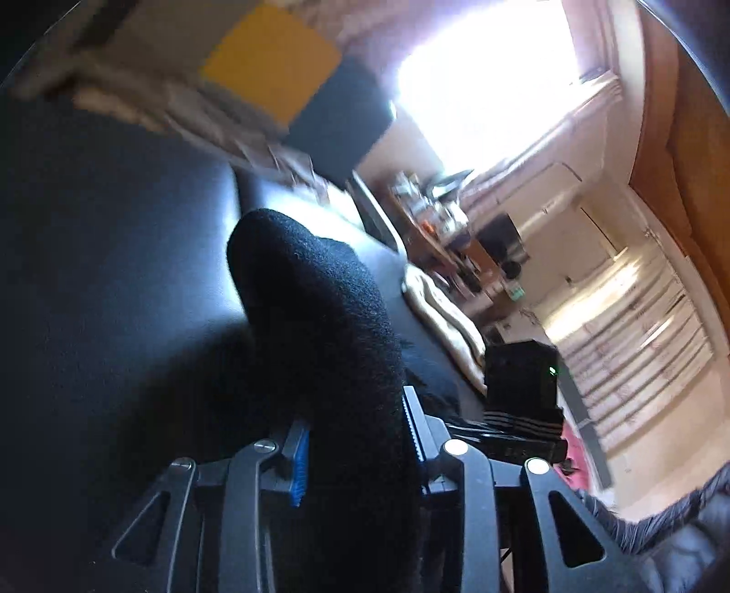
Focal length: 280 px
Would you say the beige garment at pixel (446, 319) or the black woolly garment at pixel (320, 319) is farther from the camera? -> the beige garment
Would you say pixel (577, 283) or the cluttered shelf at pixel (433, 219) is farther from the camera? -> pixel (577, 283)
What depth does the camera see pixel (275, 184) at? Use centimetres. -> 45.2 cm
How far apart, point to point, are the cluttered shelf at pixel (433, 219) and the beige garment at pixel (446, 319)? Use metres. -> 1.094 m
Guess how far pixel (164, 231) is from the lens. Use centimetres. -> 20.8 cm
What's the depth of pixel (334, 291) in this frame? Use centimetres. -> 10.3 cm
